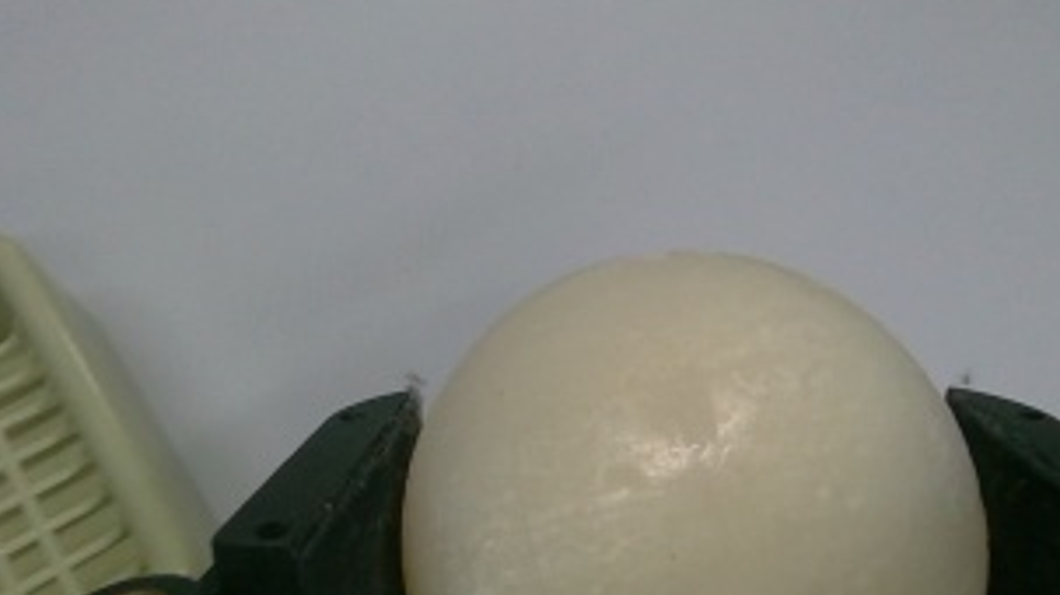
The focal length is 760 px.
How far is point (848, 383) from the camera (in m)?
0.079
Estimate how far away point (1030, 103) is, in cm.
27.6
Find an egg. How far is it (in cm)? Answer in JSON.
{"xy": [697, 540], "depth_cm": 7.2}
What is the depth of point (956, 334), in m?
0.222
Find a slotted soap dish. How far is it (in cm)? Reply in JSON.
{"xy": [26, 495], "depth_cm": 15.7}
